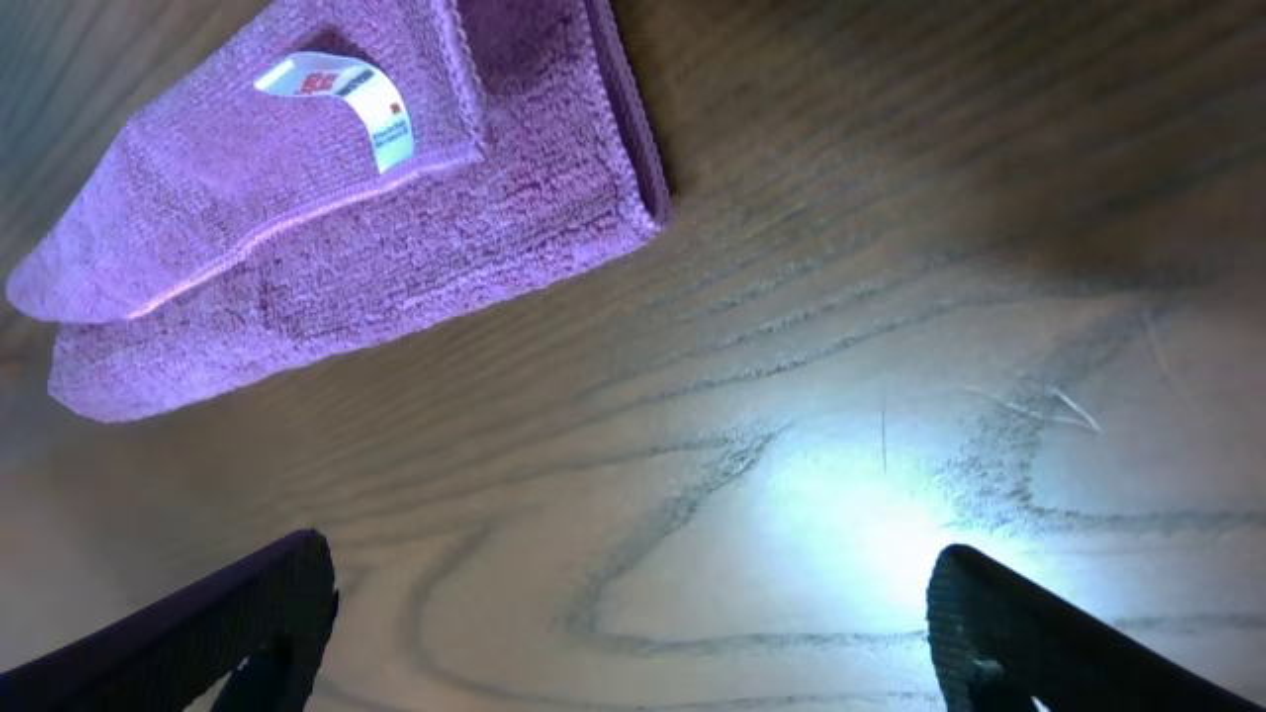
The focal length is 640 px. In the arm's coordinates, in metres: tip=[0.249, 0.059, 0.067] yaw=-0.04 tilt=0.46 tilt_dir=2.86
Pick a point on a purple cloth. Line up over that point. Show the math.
Purple cloth: at (230, 161)
Going straight down, the gripper lands at: (767, 401)
Error right in the picture ≈ -0.156 m
Error up in the picture ≈ 0.057 m
Picture right, in the arm's axes = (cos(yaw), sin(yaw)) = (cos(-0.04), sin(-0.04)) = (0.999, -0.040)
Picture up, in the arm's axes = (-sin(yaw), cos(yaw)) = (0.040, 0.999)
Move = error right × picture right + error up × picture up = -0.156 × (0.999, -0.040) + 0.057 × (0.040, 0.999) = (-0.154, 0.063) m
New position = tip + move = (0.249, 0.059) + (-0.154, 0.063) = (0.095, 0.122) m
Distance to move = √((-0.154)² + 0.063²) = 0.166 m
Lined up before moving (within 0.02 m)? 0.166 ≥ 0.02, so no
